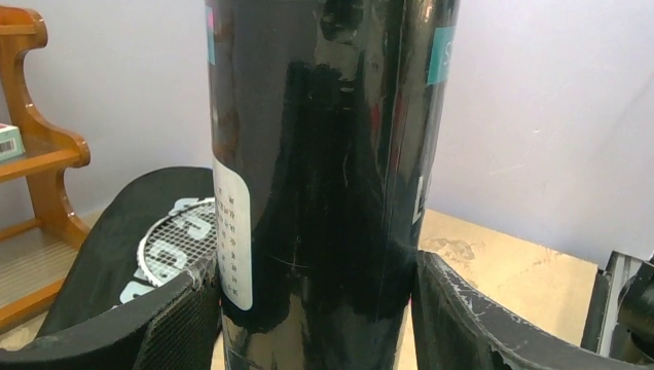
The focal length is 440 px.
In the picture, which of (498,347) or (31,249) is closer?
(498,347)

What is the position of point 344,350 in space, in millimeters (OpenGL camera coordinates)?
(5, -47, -124)

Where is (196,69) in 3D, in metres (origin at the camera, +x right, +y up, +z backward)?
(-0.236, 0.211, -0.821)

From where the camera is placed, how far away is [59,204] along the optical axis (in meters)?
0.607

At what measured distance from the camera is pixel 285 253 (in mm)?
110

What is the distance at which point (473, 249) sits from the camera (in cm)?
67.5

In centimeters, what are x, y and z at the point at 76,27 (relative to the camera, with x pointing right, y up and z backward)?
(-34.7, 21.9, -63.1)

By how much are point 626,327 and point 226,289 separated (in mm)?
416

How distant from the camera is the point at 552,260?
657mm

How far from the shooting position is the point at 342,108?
9.5 cm

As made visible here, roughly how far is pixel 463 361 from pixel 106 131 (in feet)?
2.405

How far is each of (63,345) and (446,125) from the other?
0.748 metres

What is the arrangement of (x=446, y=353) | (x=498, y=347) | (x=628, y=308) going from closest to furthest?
(x=498, y=347) < (x=446, y=353) < (x=628, y=308)

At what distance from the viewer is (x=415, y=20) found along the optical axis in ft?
0.296

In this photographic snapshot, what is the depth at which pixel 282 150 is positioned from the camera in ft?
0.328

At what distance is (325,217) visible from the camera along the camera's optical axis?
0.105 metres

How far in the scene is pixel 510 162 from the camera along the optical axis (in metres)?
0.720

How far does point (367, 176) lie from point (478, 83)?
673 millimetres

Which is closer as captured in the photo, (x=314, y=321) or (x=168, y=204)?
(x=314, y=321)

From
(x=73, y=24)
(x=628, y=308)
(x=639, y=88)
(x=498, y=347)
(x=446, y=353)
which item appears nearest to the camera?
(x=498, y=347)

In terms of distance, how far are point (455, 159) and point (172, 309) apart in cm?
73.0

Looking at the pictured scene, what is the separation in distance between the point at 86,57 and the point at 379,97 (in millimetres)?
685

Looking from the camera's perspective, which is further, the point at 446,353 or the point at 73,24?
the point at 73,24
